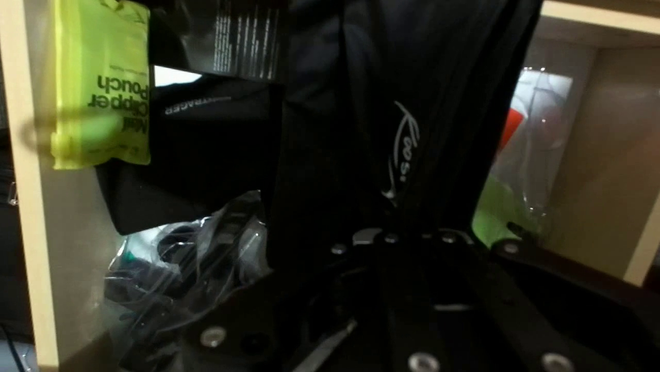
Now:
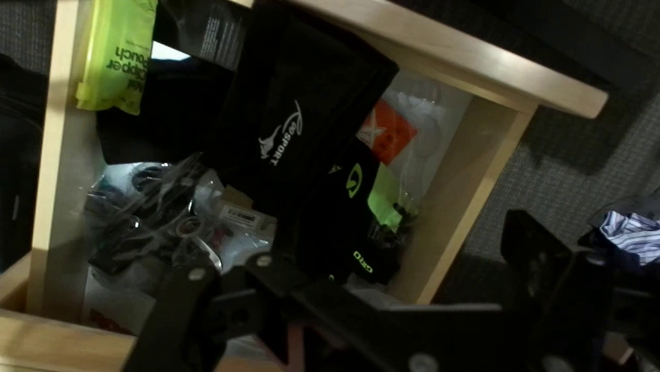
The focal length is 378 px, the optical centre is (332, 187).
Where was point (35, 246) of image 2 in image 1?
[41, 363]
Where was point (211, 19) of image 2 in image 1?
[219, 19]
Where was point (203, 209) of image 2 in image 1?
[252, 272]
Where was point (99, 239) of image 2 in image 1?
[129, 332]
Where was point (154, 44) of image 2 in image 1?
[155, 69]
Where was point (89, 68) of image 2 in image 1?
[62, 111]
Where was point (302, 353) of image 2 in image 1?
on the gripper
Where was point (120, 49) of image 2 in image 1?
[104, 79]
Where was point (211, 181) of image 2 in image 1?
[256, 233]
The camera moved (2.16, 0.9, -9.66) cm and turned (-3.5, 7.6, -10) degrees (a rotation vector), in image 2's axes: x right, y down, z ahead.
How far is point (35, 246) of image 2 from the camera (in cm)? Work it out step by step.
Same point in image 1: (41, 363)
Lens distortion: small
With the camera's turn undone = (41, 363) rotated by (3.5, -7.6, 10) degrees = (-68, 293)
Shift in x = -68 - 35 = -103 px
Pixels from centre = -68 - 332 = -400 px
Depth = (focal length * move right - pixels from centre * move ahead) / shift = (378 * 2.16 - (-400) * (-9.66)) / (-103) = (816.48 - 3864) / (-103) = -3047.52 / (-103) = 29.6 cm
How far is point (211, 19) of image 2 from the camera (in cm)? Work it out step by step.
Same point in image 1: (219, 19)
Lens distortion: small
With the camera's turn undone = (219, 19) rotated by (3.5, -7.6, 10) degrees = (194, -41)
Shift in y = -41 - 19 = -60 px
Pixels from centre = -41 - 187 = -228 px
Depth = (focal length * move down - pixels from centre * move ahead) / shift = (378 * 0.9 - (-228) * (-9.66)) / (-60) = (340.2 - 2202.48) / (-60) = -1862.28 / (-60) = 31.0 cm
